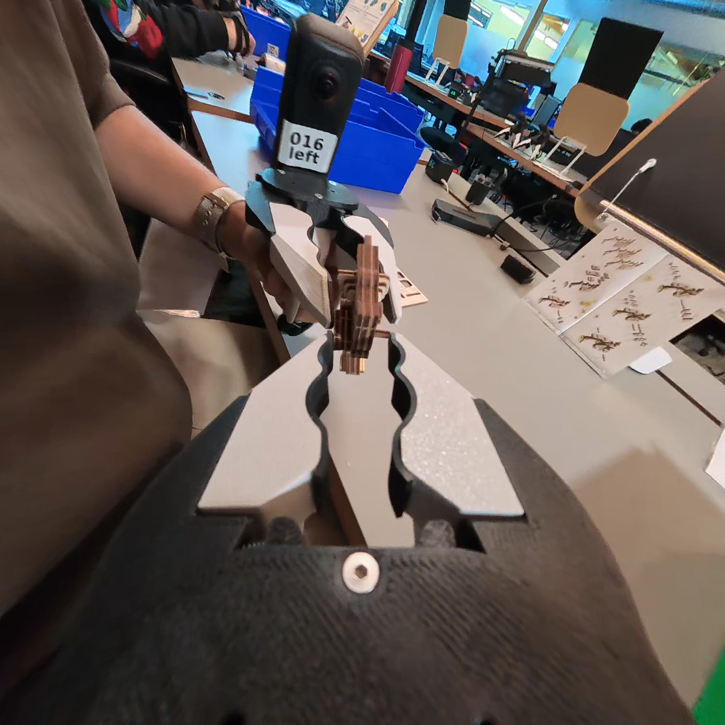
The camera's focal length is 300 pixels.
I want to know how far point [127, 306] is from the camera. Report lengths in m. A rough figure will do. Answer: 0.23 m.
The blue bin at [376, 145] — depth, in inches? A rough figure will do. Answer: 22 in.
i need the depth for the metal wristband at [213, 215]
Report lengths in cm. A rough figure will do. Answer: 27 cm.
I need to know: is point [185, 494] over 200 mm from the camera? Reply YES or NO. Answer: NO.
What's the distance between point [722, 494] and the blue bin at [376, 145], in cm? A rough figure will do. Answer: 71 cm.
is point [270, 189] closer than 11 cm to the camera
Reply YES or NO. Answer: NO.
